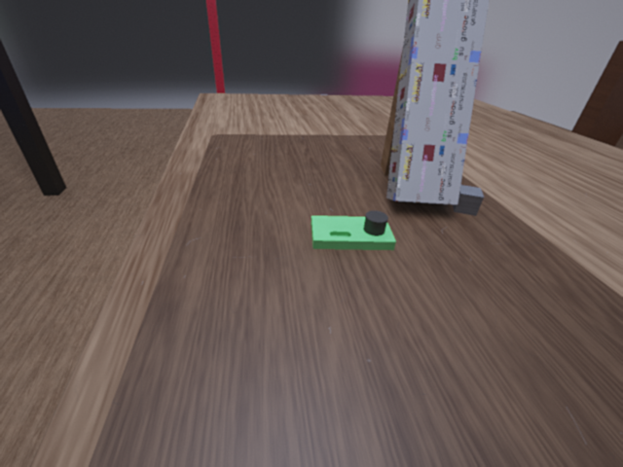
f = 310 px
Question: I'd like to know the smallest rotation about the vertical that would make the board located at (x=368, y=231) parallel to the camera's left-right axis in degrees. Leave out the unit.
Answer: 2

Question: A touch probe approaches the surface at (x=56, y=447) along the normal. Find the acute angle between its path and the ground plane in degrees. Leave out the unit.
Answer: 90

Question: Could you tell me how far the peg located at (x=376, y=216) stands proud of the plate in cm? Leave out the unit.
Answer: 1.6

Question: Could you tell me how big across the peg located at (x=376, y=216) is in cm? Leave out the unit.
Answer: 2.2

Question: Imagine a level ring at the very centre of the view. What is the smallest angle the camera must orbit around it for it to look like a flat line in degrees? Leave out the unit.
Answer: 35

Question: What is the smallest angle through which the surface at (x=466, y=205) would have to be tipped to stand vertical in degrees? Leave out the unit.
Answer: 0

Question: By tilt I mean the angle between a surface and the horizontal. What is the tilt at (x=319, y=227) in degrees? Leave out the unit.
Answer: 0

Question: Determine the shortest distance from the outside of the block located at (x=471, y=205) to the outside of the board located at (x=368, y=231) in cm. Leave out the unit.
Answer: 10.1

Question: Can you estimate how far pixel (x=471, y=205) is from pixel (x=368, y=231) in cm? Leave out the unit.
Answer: 15.0

